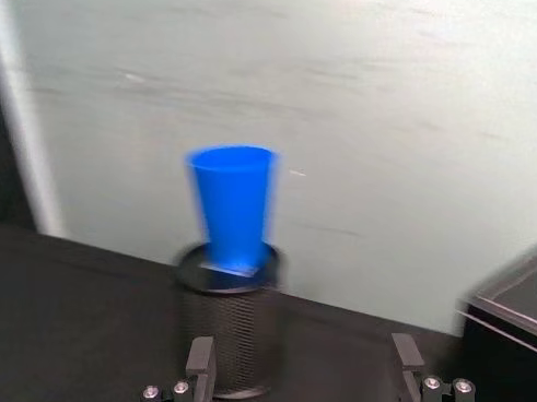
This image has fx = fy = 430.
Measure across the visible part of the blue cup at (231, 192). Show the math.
True size ≈ 9.8 cm
Edge pixels: (231, 145), (231, 273)
Apparent size = 273 − 145 = 128 px
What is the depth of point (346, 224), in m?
0.685
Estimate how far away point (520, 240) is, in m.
0.574
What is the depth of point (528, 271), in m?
0.311
